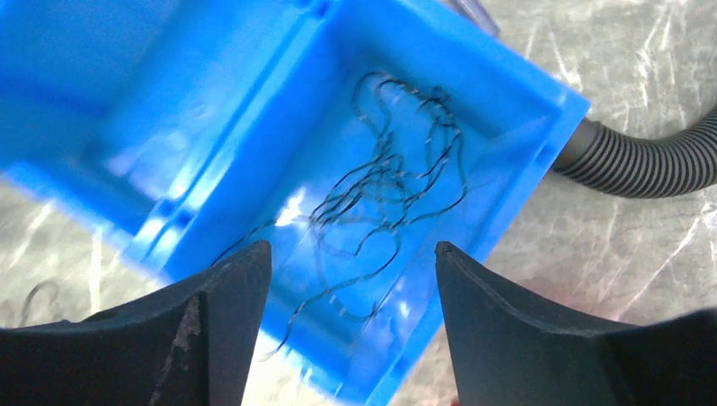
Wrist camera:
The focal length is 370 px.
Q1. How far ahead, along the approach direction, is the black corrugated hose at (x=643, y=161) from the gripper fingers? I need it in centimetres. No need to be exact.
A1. Estimated 11 cm.

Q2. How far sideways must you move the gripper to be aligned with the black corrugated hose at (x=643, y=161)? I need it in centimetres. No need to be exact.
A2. 20 cm to the right.

